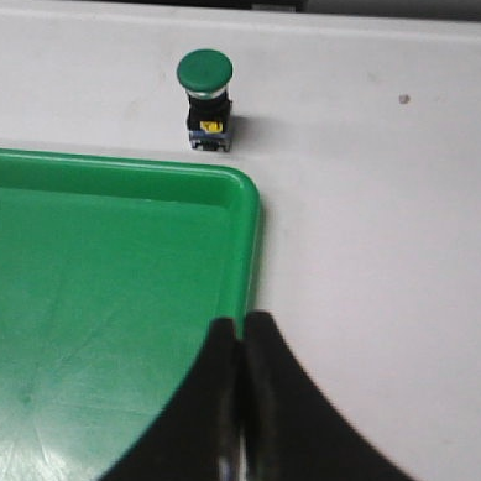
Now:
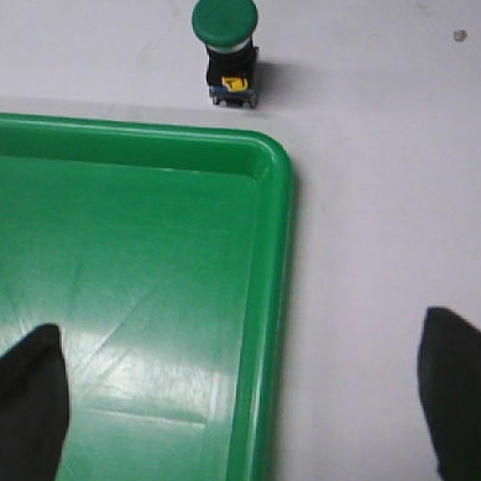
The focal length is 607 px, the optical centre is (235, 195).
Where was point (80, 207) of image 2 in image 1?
[68, 230]
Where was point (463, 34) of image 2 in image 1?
[406, 97]
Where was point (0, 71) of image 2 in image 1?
[4, 117]
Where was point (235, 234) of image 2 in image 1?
[207, 255]
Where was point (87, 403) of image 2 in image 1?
[61, 402]
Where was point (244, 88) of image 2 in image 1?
[219, 131]
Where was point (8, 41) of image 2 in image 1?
[13, 94]
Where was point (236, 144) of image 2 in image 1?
[210, 175]
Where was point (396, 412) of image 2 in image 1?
[349, 411]
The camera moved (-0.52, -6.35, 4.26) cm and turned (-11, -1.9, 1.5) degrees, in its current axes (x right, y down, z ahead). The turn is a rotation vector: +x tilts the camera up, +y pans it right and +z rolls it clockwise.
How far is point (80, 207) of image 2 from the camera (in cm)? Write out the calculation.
Match in image 1: (68, 230)
Lens distortion: small
Corrected for the turn = (68, 230) rotated by (11, 1.9, -1.5) degrees = (88, 117)
Shift in y = 117 - 207 = -90 px
Pixels from centre = 117 - 195 = -78 px
Depth = (focal length * move down - pixels from centre * move ahead) / shift = (607 * (-6.35) - (-78) * 4.26) / (-90) = (-3854.45 - (-332.28)) / (-90) = -3522.17 / (-90) = 39.1 cm
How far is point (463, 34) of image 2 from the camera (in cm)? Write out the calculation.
Match in image 1: (406, 97)
Lens distortion: small
Corrected for the turn = (406, 97) rotated by (11, 1.9, -1.5) degrees = (433, -35)
Shift in y = -35 - 34 = -69 px
Pixels from centre = -35 - 195 = -230 px
Depth = (focal length * move down - pixels from centre * move ahead) / shift = (607 * (-6.35) - (-230) * 4.26) / (-69) = (-3854.45 - (-979.8)) / (-69) = -2874.65 / (-69) = 41.7 cm
